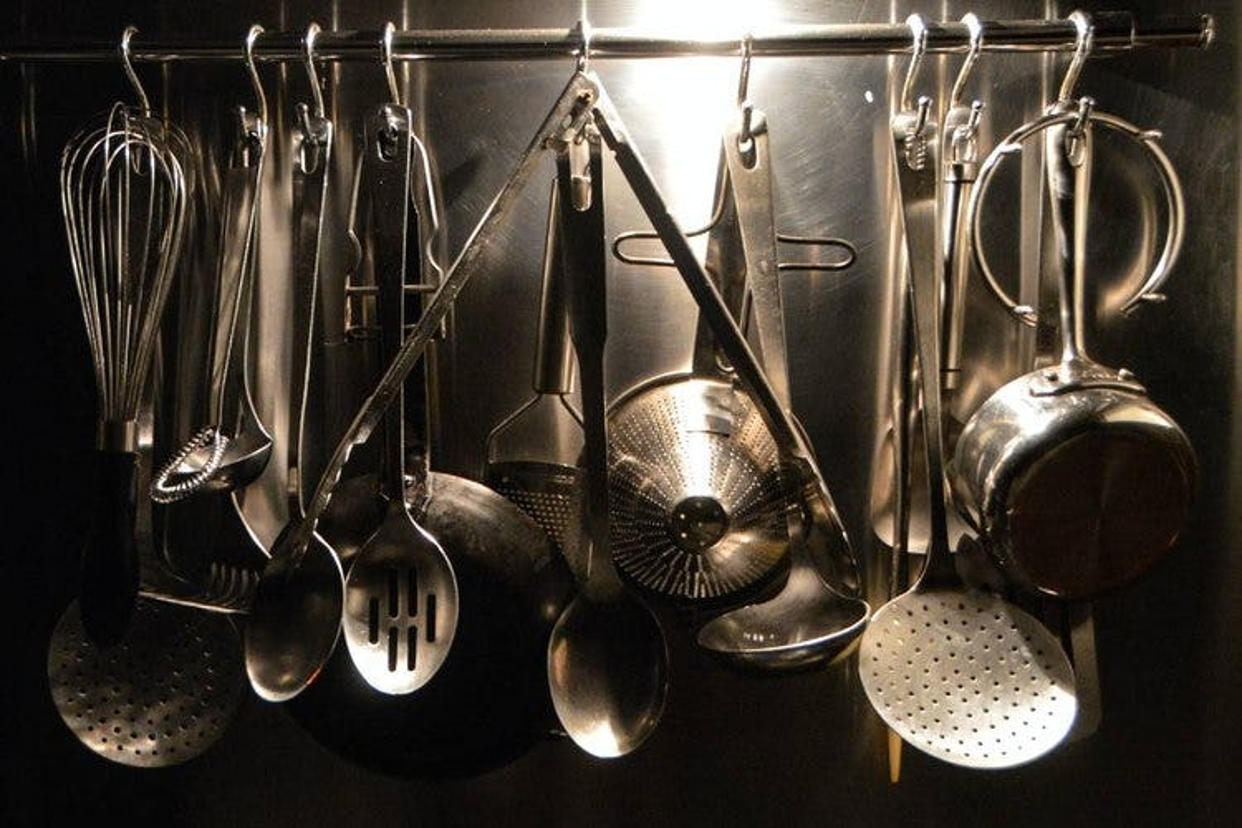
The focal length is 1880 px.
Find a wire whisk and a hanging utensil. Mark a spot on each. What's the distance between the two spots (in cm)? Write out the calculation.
Wire whisk: pixel (120, 317), depth ≈ 101.9 cm
Hanging utensil: pixel (948, 625), depth ≈ 102.8 cm
Offset in the image plane ≈ 48.0 cm
Depth offset = 102.8 - 101.9 = 0.9 cm
Total distance = √(offset in the image plane² + depth offset²) = √(48.0² + 0.9²) = 48.0 cm
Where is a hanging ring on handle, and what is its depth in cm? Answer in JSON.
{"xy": [1161, 173], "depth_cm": 103.0}
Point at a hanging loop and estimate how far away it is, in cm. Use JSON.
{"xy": [254, 70], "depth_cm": 102.7}
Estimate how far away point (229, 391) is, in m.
1.08
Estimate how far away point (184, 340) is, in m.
1.07
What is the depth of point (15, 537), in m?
1.11
